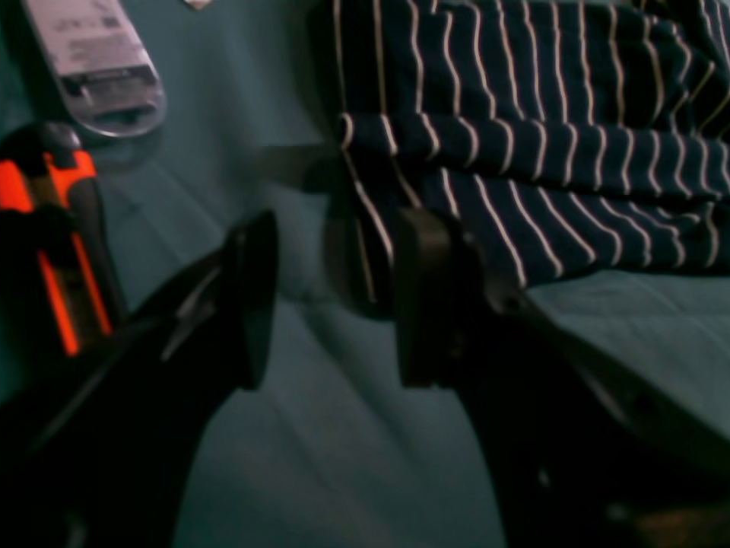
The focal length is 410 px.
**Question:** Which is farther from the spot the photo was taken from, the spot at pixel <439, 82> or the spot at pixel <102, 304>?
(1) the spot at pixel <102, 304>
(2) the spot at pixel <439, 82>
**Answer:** 2

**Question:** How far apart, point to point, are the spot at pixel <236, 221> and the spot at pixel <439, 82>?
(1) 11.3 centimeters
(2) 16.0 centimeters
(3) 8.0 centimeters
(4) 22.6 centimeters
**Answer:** 2

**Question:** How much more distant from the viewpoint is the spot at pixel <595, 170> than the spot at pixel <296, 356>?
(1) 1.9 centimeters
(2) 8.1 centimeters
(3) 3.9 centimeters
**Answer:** 2

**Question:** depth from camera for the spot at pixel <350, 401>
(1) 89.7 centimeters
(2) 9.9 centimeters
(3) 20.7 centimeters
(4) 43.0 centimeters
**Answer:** 3

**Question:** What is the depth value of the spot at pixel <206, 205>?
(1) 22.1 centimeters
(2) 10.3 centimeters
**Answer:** 1

